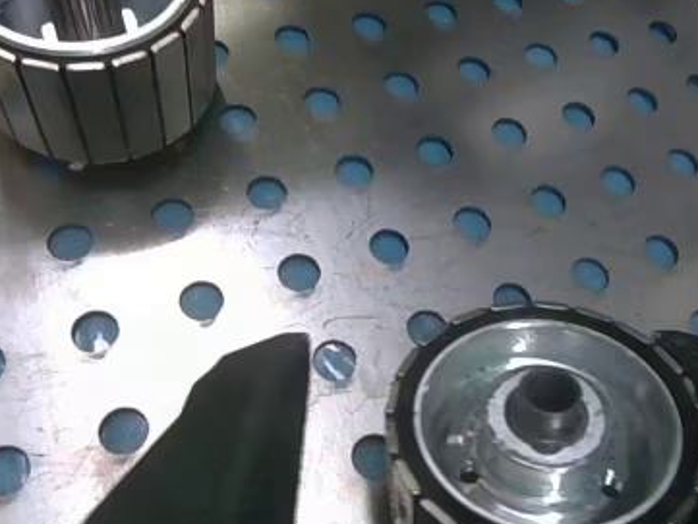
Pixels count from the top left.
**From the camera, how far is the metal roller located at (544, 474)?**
~3.1in

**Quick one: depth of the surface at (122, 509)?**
~3.1in

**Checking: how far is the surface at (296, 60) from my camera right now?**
~5.4in

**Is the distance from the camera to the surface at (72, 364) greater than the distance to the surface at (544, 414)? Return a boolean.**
true

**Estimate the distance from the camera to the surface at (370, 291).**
~4.6in

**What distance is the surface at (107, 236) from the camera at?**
~4.6in

